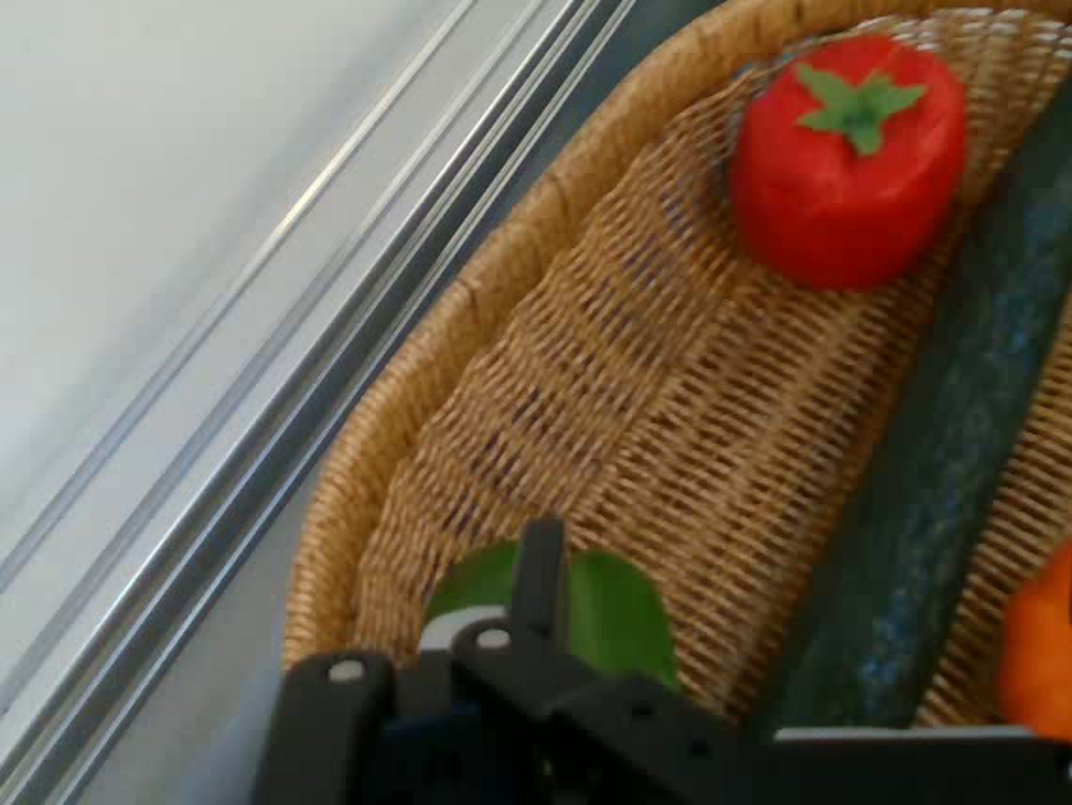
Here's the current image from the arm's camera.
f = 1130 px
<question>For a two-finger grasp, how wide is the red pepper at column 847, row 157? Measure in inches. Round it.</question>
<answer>3</answer>
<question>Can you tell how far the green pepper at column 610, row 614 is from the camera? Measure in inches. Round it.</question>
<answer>11</answer>
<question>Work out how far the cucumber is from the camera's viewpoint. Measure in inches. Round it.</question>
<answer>12</answer>
